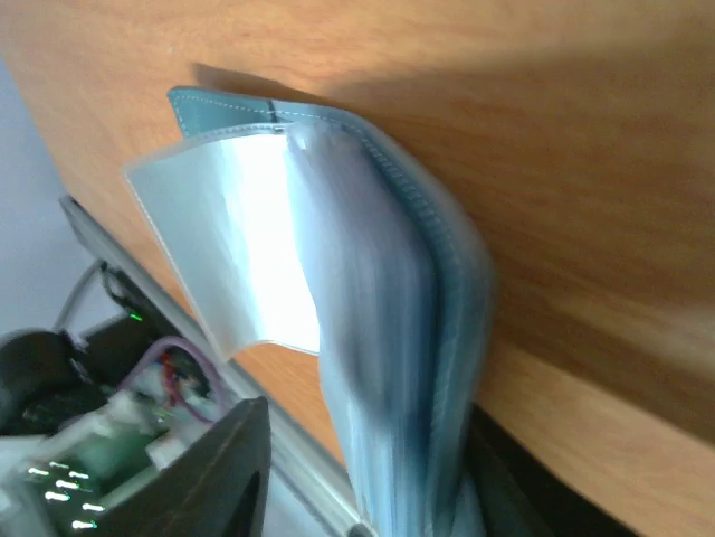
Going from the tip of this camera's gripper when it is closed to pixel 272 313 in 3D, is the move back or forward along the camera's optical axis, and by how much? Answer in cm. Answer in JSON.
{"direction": "forward", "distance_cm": 7.3}

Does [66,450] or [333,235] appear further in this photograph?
[66,450]

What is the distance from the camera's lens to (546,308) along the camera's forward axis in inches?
3.56

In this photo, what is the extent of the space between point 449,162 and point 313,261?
1.38 inches

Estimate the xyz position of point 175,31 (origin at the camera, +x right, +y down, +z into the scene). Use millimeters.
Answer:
(-63, -83, 155)

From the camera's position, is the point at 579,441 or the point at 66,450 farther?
the point at 66,450

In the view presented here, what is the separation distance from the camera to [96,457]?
39.5cm

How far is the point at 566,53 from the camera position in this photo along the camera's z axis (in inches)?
2.60

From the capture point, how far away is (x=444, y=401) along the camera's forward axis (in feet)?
0.267

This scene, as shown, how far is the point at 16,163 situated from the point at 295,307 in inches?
24.33

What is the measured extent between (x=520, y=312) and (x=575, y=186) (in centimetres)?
3.2

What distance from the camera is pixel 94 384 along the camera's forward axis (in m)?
0.389

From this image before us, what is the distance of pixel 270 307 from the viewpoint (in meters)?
0.167

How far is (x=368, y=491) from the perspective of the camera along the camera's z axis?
89mm

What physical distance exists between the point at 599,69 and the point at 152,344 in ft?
1.444

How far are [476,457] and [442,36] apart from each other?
0.239ft

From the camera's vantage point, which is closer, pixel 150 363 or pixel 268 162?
pixel 268 162

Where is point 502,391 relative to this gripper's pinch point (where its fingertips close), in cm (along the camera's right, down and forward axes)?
(3.7, -0.2, 1.7)

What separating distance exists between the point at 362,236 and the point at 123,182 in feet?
0.965

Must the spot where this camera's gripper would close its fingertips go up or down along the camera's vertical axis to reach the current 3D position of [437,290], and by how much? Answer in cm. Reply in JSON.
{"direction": "up", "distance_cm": 2.9}

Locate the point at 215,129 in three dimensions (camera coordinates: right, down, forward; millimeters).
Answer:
(-47, -46, 148)

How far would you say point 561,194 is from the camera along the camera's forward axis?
0.253ft

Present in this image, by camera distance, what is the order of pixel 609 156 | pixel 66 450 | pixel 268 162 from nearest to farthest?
pixel 609 156 → pixel 268 162 → pixel 66 450

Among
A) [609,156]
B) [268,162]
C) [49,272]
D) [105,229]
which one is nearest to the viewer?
[609,156]

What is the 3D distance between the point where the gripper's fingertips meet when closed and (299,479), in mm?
252

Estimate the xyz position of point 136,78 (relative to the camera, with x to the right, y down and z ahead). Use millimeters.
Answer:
(-101, -87, 203)

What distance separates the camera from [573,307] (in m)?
0.086
